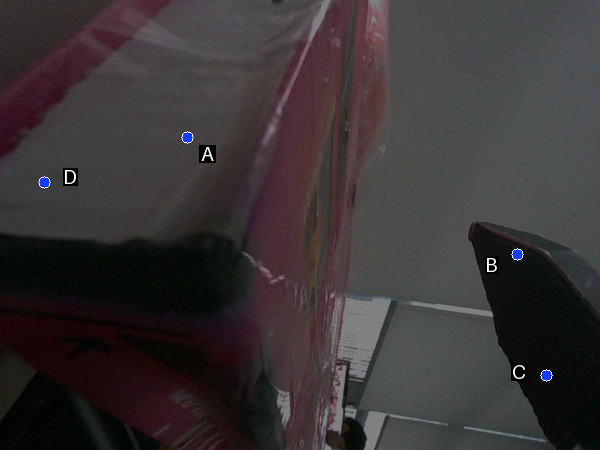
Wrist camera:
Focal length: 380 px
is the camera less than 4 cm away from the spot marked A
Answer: No
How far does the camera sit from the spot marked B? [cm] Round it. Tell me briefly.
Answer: 8 cm from the camera.
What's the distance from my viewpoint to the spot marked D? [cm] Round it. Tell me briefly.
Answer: Somewhere near 5 cm.
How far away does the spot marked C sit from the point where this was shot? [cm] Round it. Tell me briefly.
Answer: I'd say 7 cm.
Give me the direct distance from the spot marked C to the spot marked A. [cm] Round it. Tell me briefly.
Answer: About 8 cm apart.
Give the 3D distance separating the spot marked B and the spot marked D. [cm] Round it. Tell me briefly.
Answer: The distance is about 9 cm.
